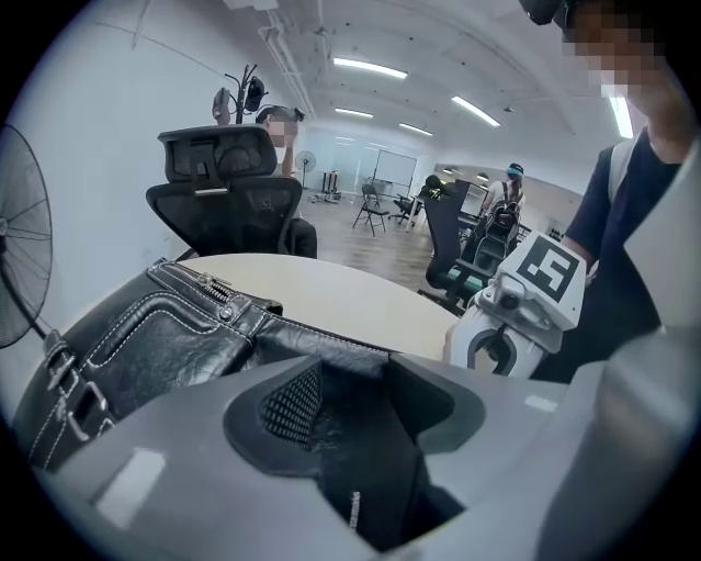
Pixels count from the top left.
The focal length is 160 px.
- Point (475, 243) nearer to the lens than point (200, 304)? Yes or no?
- no
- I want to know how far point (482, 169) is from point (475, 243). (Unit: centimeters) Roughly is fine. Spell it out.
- three hundred seventy-nine centimetres
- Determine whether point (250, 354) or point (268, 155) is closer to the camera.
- point (250, 354)
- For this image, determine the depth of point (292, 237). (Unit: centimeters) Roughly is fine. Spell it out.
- one hundred one centimetres
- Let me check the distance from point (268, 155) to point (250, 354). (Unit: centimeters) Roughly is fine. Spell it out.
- forty-six centimetres
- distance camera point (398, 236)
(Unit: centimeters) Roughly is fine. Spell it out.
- two hundred sixty-nine centimetres
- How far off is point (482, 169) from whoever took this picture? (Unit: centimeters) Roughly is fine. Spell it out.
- two hundred ninety-three centimetres
